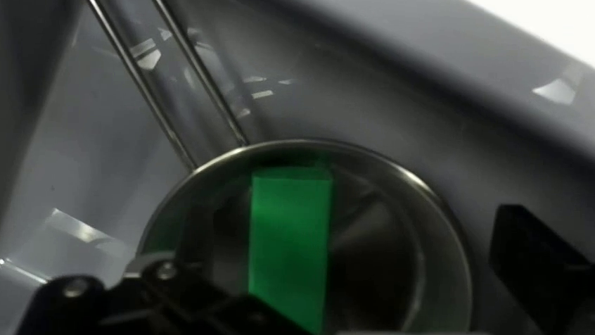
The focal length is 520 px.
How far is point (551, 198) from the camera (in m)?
0.189
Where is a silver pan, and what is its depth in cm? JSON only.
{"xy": [445, 255], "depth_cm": 18.2}
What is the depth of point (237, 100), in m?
0.187
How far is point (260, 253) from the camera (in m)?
0.182
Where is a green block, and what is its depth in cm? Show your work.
Location: (290, 234)
Endpoints: (248, 245), (327, 250)
Apparent size = √((327 - 248)² + (250 - 245)²) = 79 px
Actual size ≈ 2.8 cm
Depth = focal length × actual size / apparent size = 520 × 2.8 / 79 = 18.4 cm
